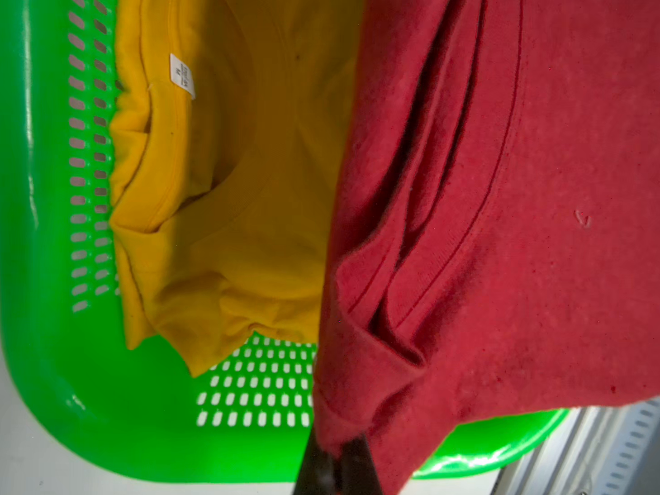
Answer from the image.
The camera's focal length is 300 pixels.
In camera coordinates, the spot at pixel column 201, row 96 has a depth of 7.5 in.
With the spot at pixel column 571, row 369 set to zero depth, the spot at pixel column 609, row 467 sits at 5.9 in.
Of the spot at pixel column 113, row 324 and the spot at pixel column 468, row 330, nearest the camera position is the spot at pixel column 468, row 330.
From the viewpoint of this photo, the spot at pixel column 198, row 224 is 7.8 in away.
The range from the camera to the spot at pixel column 30, row 73 is 4.7 in.
distance from the spot at pixel column 201, row 96 to the spot at pixel column 468, row 330 is roughly 7.6 in
